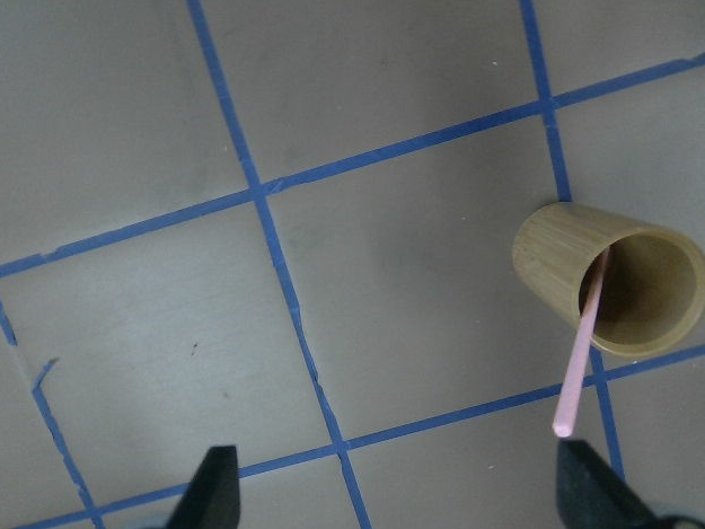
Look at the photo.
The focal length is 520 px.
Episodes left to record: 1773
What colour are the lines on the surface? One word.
Blue
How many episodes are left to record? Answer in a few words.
1773 episodes
Work out which of the spot @ column 581, row 355 and the surface at column 357, row 292 is closer to the camera.
the spot @ column 581, row 355
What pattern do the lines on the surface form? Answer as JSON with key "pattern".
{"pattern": "grid"}
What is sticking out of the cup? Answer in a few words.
a thin pink stick
The surface at column 303, row 245 to the spot @ column 581, row 355, how far?
about 9.2in
